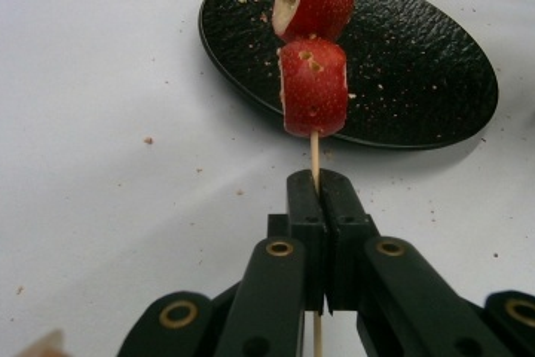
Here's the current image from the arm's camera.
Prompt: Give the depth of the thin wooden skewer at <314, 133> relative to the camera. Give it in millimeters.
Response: 101

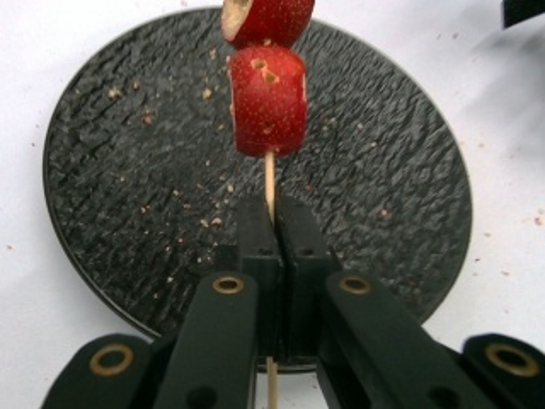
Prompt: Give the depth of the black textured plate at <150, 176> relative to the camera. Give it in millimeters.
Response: 178

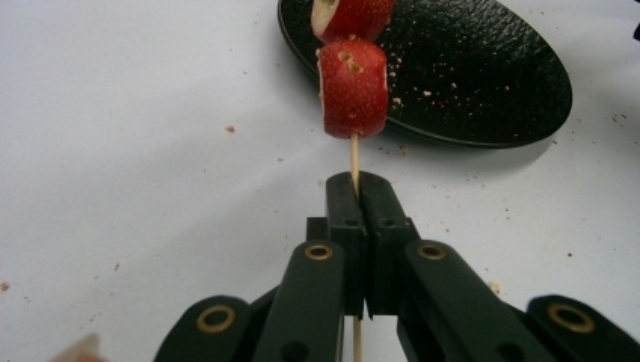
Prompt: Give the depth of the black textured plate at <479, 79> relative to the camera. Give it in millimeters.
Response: 231

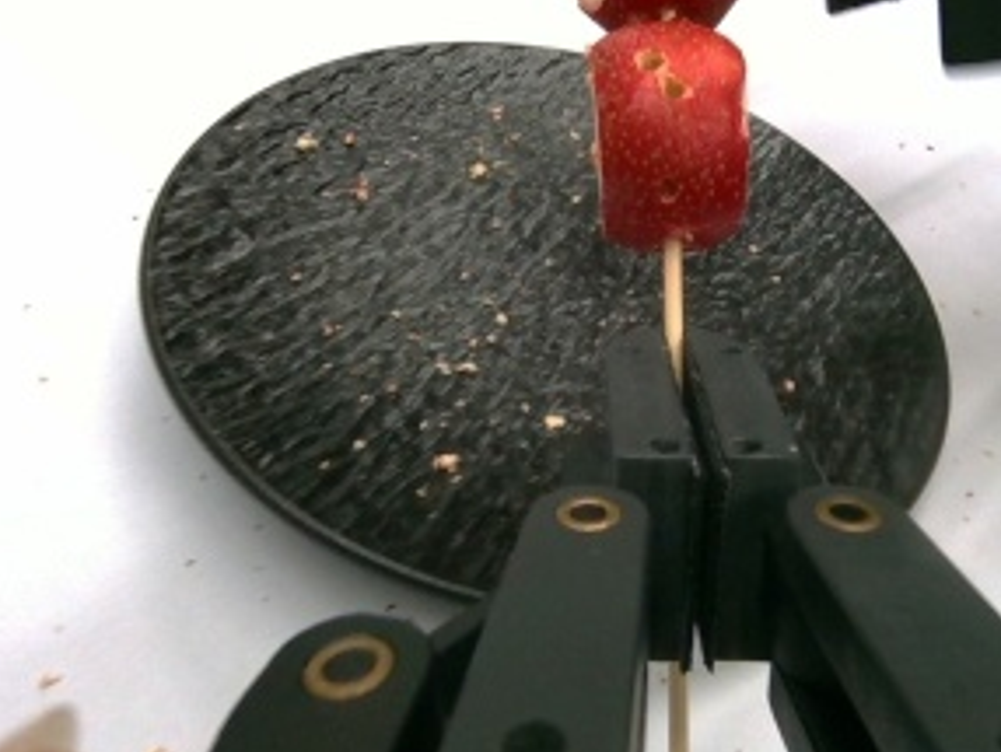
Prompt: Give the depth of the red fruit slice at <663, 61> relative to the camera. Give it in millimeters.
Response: 92

